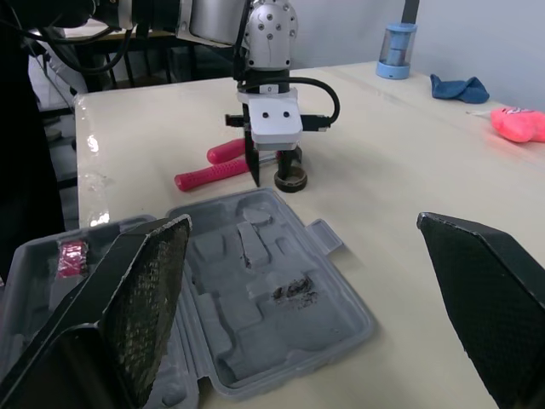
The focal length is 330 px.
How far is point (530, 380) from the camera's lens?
6.0 centimetres

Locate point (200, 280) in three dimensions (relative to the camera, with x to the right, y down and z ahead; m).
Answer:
(-0.061, 0.064, 0.286)

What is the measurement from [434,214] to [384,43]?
81.2cm

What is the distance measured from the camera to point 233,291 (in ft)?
0.924

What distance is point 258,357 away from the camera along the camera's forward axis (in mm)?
236

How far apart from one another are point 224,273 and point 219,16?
23.0 centimetres

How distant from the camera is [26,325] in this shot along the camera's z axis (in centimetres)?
25.0

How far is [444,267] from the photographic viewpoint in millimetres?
88

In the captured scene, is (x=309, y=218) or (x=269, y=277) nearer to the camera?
(x=269, y=277)

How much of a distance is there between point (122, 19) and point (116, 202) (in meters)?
0.197

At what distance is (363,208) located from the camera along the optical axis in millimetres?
387

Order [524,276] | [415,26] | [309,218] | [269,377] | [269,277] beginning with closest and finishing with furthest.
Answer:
[524,276]
[269,377]
[269,277]
[309,218]
[415,26]

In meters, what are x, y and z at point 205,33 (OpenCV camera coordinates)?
(-0.061, -0.158, 0.304)

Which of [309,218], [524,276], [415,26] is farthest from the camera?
[415,26]

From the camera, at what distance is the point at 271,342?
0.807 ft

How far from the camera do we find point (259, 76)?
0.325 m

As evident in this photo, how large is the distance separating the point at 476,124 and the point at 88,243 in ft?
2.103

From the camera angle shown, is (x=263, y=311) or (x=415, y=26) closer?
(x=263, y=311)

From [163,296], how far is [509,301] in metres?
0.073

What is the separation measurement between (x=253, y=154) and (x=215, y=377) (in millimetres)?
247

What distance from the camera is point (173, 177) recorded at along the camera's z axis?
1.439 feet

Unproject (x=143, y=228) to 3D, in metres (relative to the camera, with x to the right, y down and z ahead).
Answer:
(-0.029, 0.005, 0.077)

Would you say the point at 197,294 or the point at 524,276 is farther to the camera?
the point at 197,294
